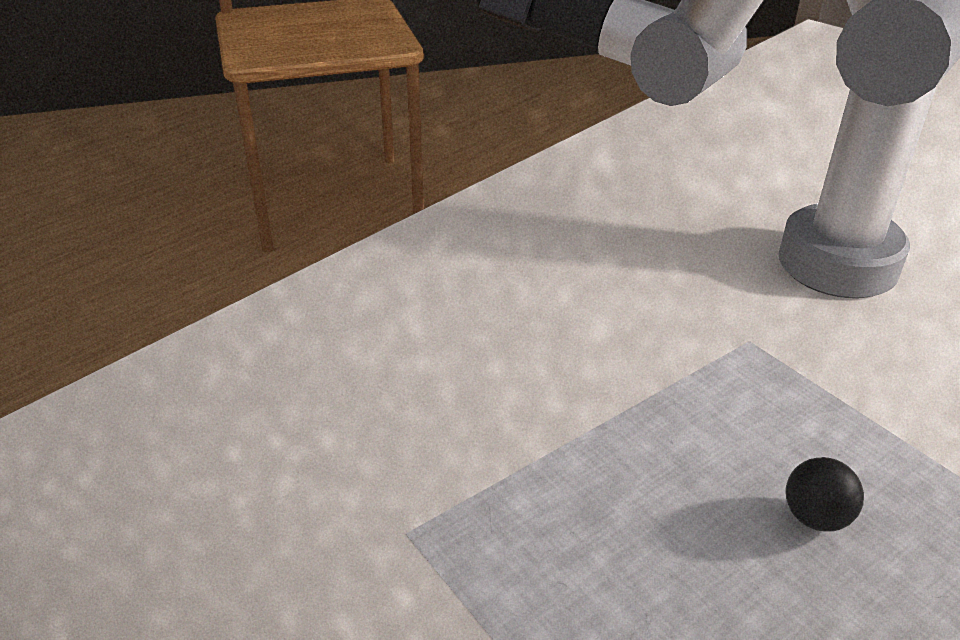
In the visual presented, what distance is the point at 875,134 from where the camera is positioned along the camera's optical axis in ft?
1.944

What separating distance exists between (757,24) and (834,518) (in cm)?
320.8

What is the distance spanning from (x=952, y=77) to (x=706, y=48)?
49.1 cm

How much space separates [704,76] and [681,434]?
0.997 feet

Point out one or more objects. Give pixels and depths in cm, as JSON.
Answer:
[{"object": "ball", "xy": [824, 494], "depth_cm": 45.7}]

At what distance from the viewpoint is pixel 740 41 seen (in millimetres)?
717

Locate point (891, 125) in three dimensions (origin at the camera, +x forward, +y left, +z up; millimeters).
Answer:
(586, -277, 131)

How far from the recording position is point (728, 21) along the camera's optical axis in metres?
0.656

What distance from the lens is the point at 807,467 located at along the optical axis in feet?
1.541

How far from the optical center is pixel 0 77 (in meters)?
2.665

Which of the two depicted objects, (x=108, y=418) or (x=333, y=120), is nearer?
(x=108, y=418)

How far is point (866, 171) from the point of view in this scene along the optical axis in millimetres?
609

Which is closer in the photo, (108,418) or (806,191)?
(108,418)

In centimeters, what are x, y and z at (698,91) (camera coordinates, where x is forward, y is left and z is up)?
(69.3, -17.4, 18.2)

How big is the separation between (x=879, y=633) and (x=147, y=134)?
8.575ft

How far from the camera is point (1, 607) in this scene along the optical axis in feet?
1.441

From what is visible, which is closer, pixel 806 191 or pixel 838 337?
pixel 838 337

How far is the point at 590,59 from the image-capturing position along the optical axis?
10.306 ft
